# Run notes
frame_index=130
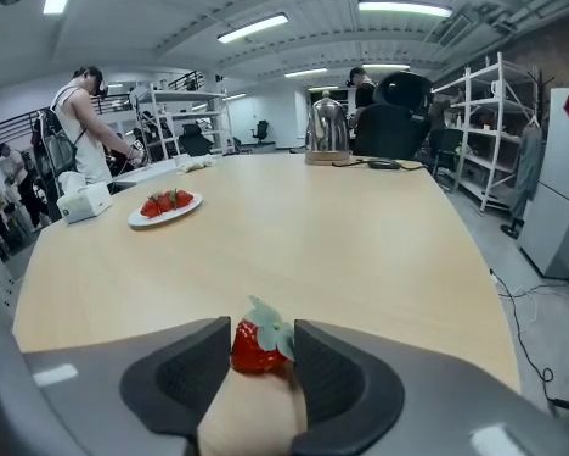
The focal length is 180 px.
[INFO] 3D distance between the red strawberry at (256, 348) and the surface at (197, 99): 182.2 inches
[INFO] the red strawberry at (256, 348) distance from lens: 4.0 inches
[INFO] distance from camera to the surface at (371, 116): 24.3 inches
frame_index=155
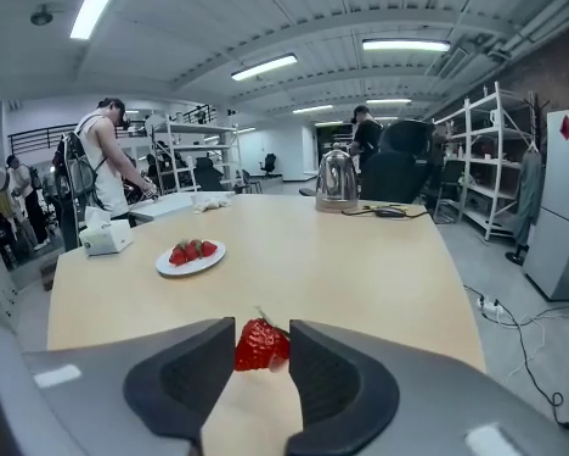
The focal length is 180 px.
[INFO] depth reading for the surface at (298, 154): 196.1 inches
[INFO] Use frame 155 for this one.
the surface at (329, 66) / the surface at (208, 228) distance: 165.4 inches
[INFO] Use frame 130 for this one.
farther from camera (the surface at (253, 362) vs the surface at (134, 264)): The surface at (134, 264)
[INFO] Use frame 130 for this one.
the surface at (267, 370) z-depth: 3.8 inches
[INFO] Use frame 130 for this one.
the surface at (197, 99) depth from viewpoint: 127.5 inches
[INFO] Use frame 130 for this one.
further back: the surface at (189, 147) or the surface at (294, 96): The surface at (294, 96)
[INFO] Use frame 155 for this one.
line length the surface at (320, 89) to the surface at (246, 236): 200.1 inches
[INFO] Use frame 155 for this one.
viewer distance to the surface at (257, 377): 5.8 inches
